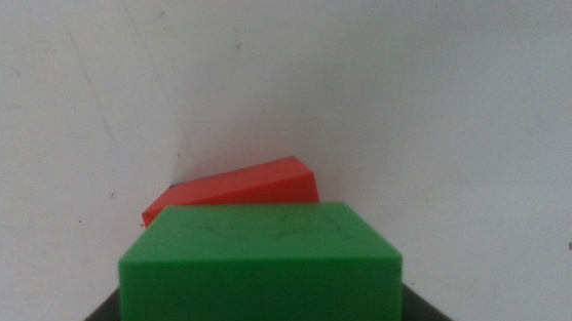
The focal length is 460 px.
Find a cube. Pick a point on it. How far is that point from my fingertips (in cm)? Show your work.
Where the fingertips would meet: pixel (263, 298), depth ≈ 11.9 cm
Cube: pixel (260, 283), depth ≈ 9.3 cm
Forward = object depth - fingertip depth = 9.3 - 11.9 = -2.6 cm
Right of the fingertips ≈ -0.1 cm
Down from the fingertips ≈ -0.9 cm
Total distance = √(forward² + right² + down²) = √((-2.6)² + (-0.1)² + (-0.9)²) = 2.8 cm
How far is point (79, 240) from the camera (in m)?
0.18
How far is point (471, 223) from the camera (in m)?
0.17
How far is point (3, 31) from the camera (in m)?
0.17
